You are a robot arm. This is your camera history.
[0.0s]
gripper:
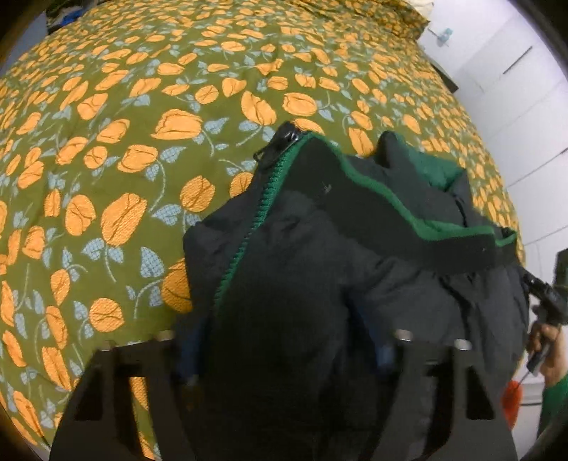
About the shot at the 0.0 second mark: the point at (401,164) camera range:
0.194 meters
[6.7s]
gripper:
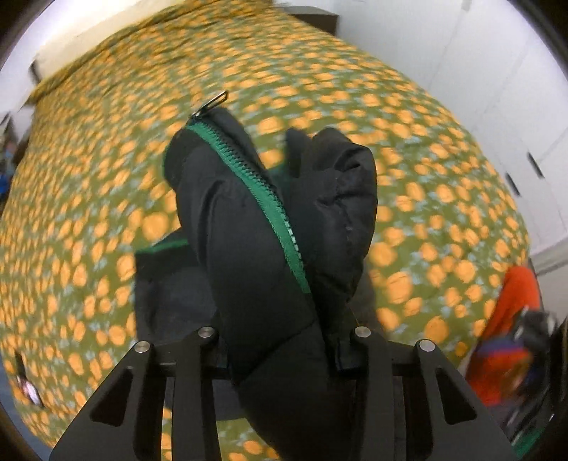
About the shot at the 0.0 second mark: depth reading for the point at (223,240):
0.135 meters
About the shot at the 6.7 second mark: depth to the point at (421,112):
0.451 meters
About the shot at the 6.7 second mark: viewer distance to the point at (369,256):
0.335 meters
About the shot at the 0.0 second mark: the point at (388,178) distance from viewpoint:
0.184 meters
